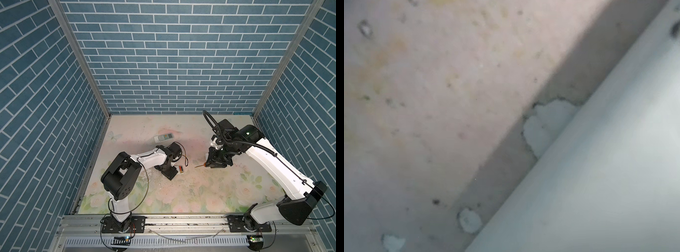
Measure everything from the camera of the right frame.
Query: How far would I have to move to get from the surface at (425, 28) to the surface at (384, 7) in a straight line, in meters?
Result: 0.009 meters
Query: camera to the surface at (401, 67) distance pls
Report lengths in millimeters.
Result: 77 millimeters
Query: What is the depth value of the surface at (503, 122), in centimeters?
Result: 7.7 centimeters
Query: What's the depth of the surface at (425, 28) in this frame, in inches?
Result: 2.9 inches
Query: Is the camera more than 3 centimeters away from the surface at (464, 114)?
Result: yes
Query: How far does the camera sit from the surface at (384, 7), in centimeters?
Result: 7.3 centimeters
